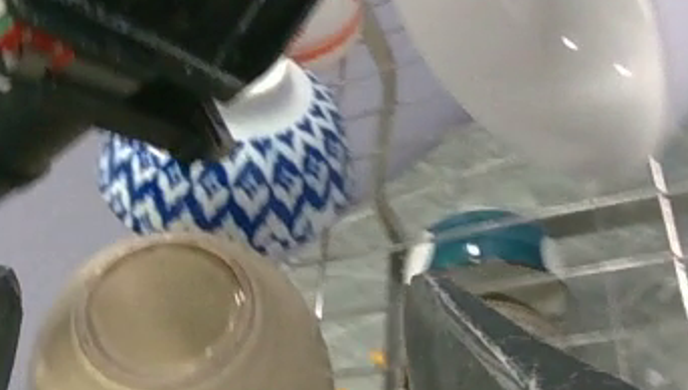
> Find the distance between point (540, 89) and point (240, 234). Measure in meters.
0.129 meters
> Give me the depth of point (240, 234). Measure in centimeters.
33.9 centimeters
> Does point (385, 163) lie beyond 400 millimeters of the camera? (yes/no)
yes
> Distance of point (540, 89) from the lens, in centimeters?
27.2 centimeters
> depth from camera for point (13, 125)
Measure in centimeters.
22.2 centimeters
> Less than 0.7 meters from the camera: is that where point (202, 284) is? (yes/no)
yes
